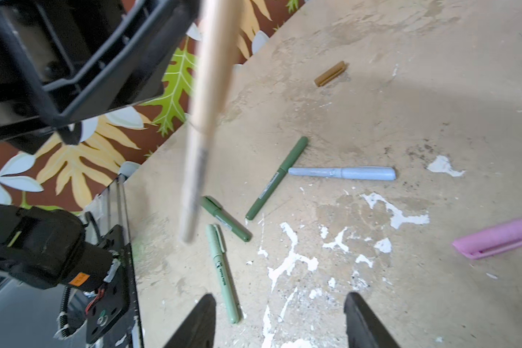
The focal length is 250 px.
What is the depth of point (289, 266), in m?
0.271
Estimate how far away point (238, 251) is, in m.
0.318
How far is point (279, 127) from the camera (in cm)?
42.4
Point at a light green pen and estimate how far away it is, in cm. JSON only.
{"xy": [214, 234], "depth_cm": 34.4}
